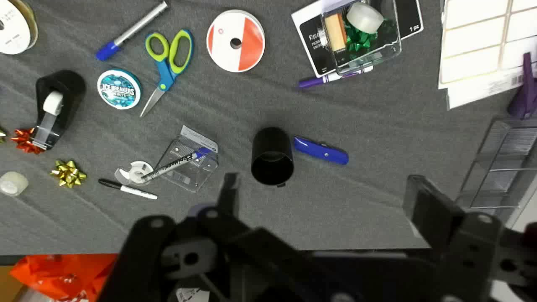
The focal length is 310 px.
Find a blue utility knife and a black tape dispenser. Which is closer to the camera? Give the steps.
Blue utility knife: pixel (321, 150), depth ≈ 66.7 cm
Black tape dispenser: pixel (66, 96), depth ≈ 54.5 cm
Compare the depths: 54.5 < 66.7
Closer: black tape dispenser
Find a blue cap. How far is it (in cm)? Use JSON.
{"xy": [202, 152], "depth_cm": 64.8}
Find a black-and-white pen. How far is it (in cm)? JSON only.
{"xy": [130, 191], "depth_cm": 73.3}
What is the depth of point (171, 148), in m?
0.68
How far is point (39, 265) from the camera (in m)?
1.19
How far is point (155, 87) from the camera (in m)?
0.60
